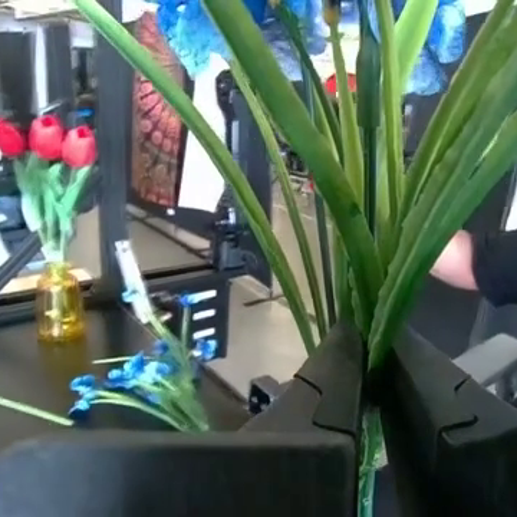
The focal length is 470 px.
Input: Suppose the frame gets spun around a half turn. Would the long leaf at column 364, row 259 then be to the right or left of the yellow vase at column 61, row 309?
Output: left
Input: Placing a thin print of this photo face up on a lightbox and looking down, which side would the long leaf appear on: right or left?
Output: right
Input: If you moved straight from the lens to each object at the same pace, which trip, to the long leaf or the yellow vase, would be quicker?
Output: the long leaf
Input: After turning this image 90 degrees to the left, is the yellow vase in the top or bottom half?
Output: bottom
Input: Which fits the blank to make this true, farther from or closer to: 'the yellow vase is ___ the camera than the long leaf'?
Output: farther from
